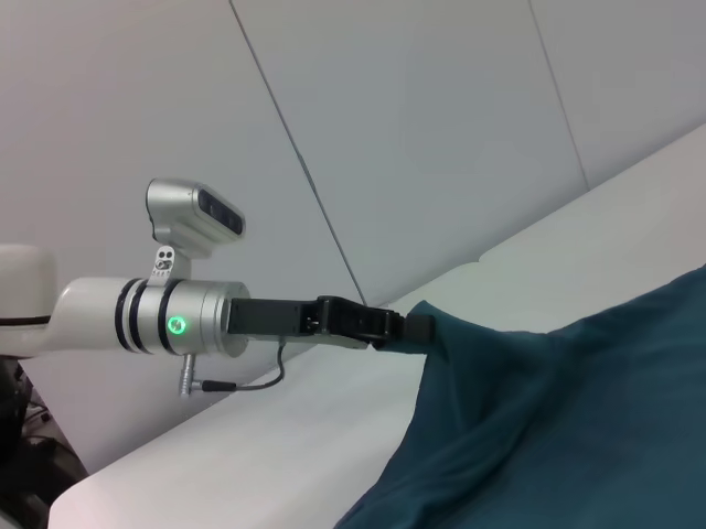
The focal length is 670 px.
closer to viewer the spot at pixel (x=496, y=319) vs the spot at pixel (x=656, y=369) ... spot at pixel (x=656, y=369)
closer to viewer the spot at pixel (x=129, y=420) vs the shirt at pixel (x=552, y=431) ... shirt at pixel (x=552, y=431)
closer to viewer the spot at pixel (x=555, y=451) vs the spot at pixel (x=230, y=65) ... spot at pixel (x=555, y=451)
